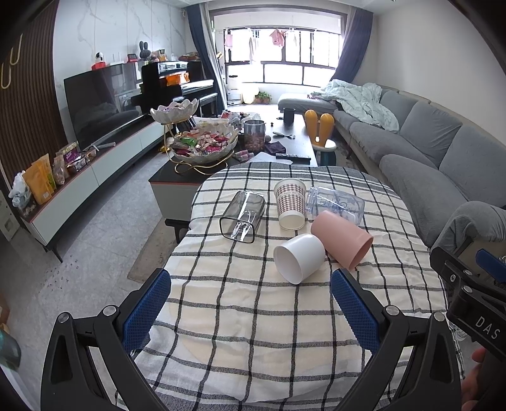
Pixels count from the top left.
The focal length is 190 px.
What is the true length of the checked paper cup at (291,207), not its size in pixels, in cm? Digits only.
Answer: 10.9
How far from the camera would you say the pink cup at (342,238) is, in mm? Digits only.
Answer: 295
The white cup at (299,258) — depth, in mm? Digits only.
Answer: 266
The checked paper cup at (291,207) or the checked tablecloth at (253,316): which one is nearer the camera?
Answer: checked tablecloth
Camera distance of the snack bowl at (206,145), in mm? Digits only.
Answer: 722
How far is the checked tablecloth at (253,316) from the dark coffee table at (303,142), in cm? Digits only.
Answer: 96.7
